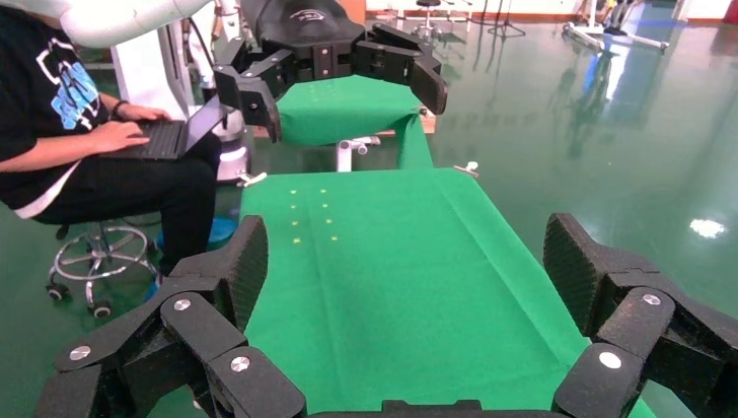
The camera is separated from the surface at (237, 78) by 247 mm.
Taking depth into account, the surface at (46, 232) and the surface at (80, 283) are 381 mm apart.
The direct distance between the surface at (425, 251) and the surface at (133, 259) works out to 1046 mm.
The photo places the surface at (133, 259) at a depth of 1417 mm.
